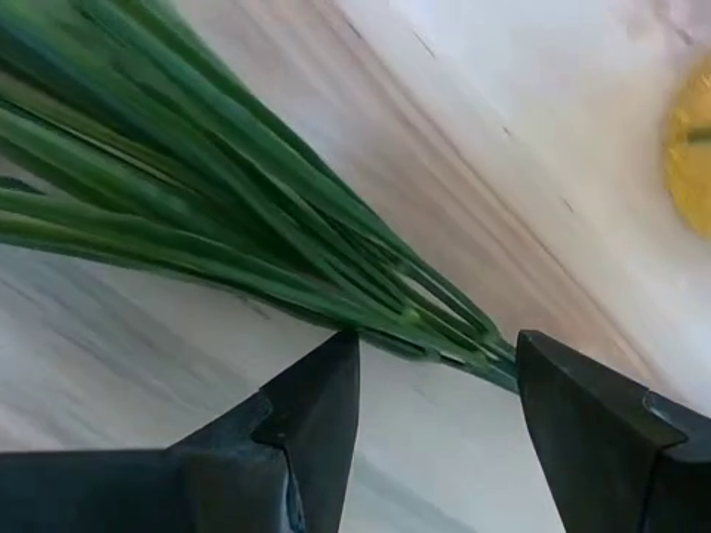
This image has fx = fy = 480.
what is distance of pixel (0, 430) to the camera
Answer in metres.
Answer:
0.099 m
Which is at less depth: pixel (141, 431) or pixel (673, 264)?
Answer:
pixel (141, 431)
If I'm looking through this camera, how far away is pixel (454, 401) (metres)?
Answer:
0.122 m
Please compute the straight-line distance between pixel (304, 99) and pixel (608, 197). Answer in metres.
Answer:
0.088 m
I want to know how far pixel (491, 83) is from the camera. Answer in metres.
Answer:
0.117 m
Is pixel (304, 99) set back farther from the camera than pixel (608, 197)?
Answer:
no
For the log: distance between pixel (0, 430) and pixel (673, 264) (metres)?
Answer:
0.176 m
